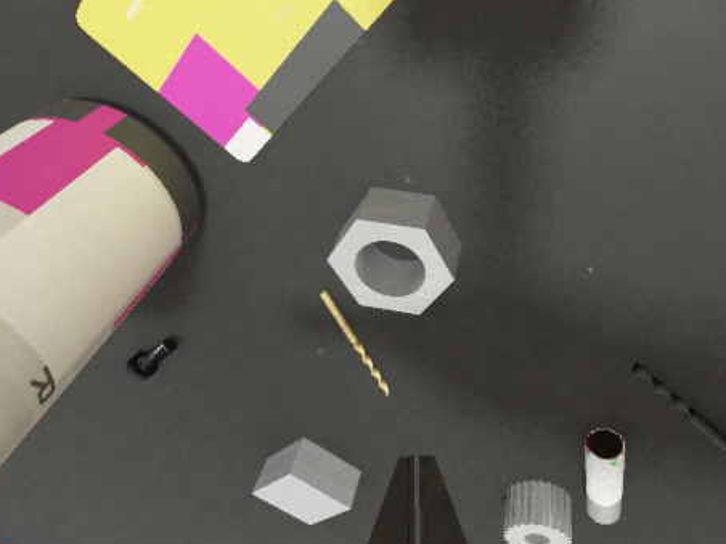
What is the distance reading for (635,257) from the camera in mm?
147

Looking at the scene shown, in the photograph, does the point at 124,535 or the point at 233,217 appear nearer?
the point at 233,217

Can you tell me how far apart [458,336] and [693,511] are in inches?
5.62

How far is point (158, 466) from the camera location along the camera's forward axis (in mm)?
320

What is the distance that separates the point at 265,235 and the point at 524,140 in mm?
89

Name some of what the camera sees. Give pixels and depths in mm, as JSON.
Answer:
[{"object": "block", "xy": [307, 482], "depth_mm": 248}, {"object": "gear", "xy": [538, 517], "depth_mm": 223}, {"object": "can", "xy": [26, 284], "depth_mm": 119}, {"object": "bolt", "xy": [148, 361], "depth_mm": 233}, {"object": "nut", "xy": [384, 272], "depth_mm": 167}, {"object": "battery", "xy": [604, 475], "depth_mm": 196}]

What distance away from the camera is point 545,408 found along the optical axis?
0.201m

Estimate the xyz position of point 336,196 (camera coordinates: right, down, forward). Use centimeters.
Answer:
(-0.7, -2.3, 16.2)

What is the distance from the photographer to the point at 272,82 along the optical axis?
143mm

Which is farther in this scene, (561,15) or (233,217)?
(233,217)

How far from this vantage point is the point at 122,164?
147mm

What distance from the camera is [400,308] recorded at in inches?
6.36

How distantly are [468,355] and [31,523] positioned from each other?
42.0 centimetres

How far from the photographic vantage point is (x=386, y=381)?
0.215m

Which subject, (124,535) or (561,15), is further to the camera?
(124,535)

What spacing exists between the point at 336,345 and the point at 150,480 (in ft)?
0.649

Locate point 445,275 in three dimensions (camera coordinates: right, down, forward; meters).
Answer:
(0.023, 0.001, 0.148)

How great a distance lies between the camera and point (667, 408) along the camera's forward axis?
184 mm
